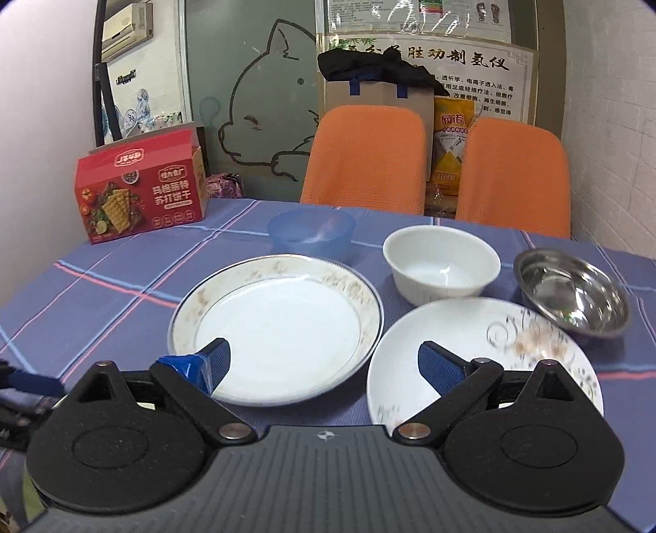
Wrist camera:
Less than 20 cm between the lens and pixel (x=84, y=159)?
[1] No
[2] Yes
1
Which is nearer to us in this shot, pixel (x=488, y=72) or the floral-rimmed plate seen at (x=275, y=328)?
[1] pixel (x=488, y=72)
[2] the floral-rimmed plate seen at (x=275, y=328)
2
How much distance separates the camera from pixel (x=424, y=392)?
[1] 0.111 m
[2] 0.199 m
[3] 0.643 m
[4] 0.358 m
2
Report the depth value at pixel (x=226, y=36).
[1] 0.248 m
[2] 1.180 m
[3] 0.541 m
2
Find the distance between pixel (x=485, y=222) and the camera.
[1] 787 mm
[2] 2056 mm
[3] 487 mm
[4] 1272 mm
1
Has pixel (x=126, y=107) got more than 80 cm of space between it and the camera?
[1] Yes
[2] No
1
